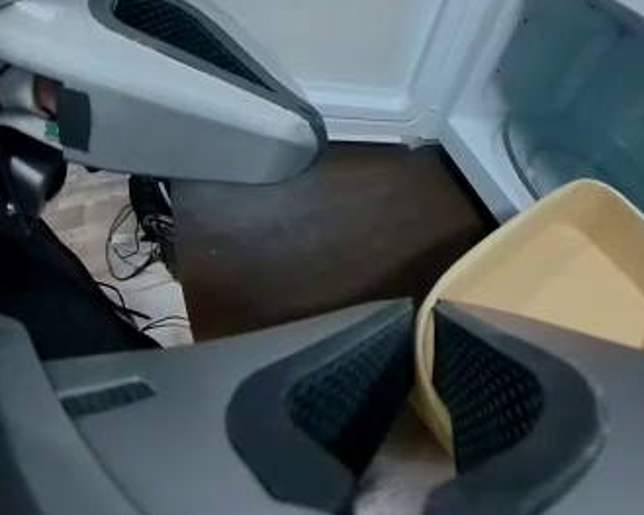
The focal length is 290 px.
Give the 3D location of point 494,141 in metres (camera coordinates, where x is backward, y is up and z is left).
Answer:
(-0.258, 0.117, -0.178)

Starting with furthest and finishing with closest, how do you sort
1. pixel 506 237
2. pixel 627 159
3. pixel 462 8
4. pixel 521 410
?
pixel 627 159 → pixel 462 8 → pixel 506 237 → pixel 521 410

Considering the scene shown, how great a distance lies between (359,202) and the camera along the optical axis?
25.8 centimetres

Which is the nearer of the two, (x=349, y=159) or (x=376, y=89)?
(x=376, y=89)

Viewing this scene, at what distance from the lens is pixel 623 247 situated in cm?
12.1

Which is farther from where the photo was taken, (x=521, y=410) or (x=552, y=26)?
(x=552, y=26)

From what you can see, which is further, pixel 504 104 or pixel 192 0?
pixel 504 104

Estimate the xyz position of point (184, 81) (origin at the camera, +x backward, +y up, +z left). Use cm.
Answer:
(-7.1, 4.2, 3.9)

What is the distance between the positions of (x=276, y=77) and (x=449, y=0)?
0.178 meters

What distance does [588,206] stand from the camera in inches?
5.00

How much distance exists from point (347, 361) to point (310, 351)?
11mm

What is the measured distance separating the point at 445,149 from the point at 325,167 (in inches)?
5.76

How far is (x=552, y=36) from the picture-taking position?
0.639ft

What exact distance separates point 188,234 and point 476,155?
25.4 cm

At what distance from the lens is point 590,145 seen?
0.917ft

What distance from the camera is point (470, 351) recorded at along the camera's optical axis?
0.294ft

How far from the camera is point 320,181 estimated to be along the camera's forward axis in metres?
0.264

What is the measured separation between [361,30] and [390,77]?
5.5 cm

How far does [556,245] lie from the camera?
139 mm

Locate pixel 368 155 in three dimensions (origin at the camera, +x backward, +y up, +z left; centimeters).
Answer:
(-28.5, 10.1, -4.4)

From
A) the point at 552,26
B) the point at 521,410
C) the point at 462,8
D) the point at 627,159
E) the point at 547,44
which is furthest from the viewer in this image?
the point at 627,159

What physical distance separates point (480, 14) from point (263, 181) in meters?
0.228

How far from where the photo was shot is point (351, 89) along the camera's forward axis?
0.239 metres
